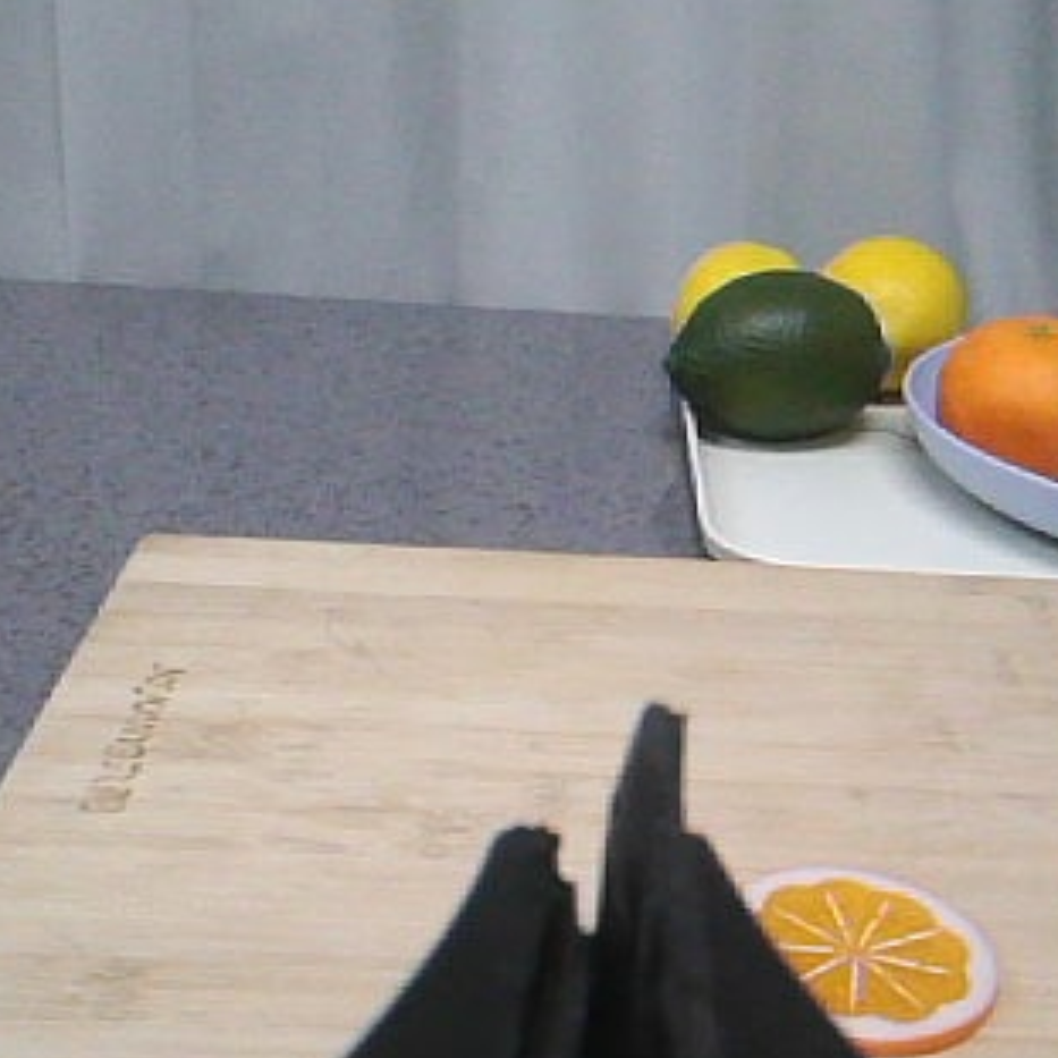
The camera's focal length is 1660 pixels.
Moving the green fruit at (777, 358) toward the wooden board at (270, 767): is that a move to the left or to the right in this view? Left
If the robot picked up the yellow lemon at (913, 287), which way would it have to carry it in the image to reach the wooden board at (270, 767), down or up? Down
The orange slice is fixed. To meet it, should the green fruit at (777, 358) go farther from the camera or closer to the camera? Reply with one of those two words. Closer
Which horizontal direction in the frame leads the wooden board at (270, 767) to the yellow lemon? Right
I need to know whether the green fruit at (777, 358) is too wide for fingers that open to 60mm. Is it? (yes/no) Yes
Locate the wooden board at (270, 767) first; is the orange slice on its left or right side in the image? Right
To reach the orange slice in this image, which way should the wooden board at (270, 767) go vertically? Down
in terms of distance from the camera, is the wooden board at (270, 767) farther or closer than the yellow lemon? Closer
